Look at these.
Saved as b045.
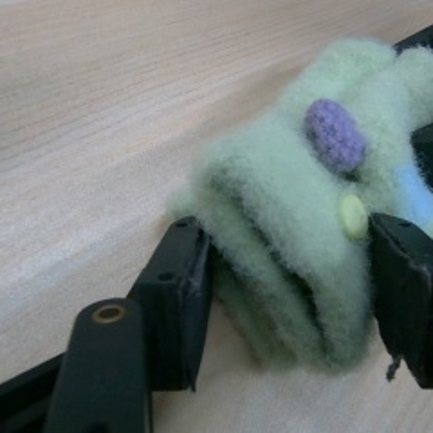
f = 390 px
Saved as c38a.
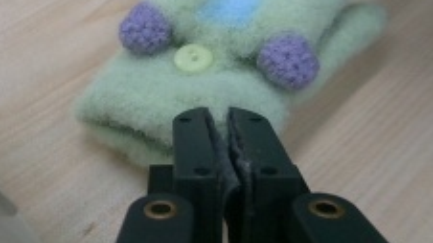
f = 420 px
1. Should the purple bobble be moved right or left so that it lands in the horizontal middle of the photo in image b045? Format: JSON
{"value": "left"}
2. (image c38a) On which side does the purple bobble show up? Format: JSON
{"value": "right"}
